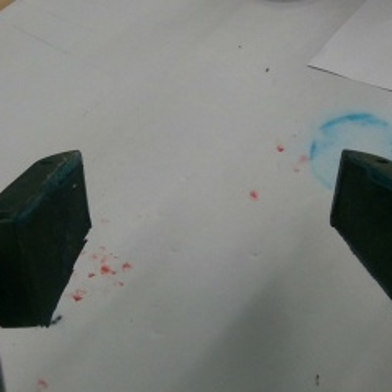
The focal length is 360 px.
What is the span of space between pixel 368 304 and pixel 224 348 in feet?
0.181

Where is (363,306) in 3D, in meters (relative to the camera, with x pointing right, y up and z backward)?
(0.061, -0.040, -0.129)

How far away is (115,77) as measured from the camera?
0.809 ft

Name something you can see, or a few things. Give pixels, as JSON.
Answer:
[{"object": "blue ring", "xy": [369, 142]}]

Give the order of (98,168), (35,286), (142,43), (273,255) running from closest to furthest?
(35,286) < (273,255) < (98,168) < (142,43)

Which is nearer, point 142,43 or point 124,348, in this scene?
point 124,348

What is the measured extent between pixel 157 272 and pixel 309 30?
0.175 meters

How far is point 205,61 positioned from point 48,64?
0.441ft

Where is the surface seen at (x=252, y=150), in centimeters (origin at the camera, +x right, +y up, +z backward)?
(2.9, 2.3, -18.1)

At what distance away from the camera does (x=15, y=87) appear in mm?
275

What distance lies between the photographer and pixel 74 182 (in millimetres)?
102

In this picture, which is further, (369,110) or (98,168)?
(98,168)

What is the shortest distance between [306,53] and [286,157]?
0.258 feet

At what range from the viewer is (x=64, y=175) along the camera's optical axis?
9.6cm

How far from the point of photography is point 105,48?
0.891 feet

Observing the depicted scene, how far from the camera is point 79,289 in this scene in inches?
6.38

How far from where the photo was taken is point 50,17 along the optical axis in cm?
32.8

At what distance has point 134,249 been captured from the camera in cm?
16.7
